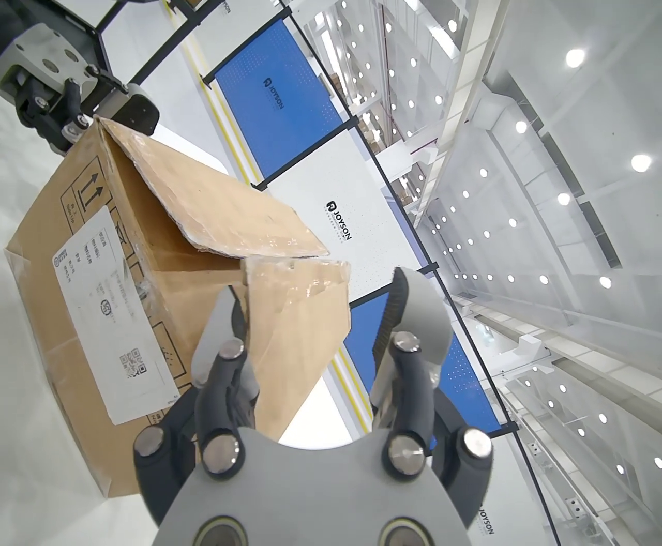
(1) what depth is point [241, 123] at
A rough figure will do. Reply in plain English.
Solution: Maybe 2.5 meters.
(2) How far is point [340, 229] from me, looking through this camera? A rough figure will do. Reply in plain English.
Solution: The camera is 2.3 meters from point [340, 229].
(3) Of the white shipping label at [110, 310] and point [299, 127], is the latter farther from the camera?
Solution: Yes.
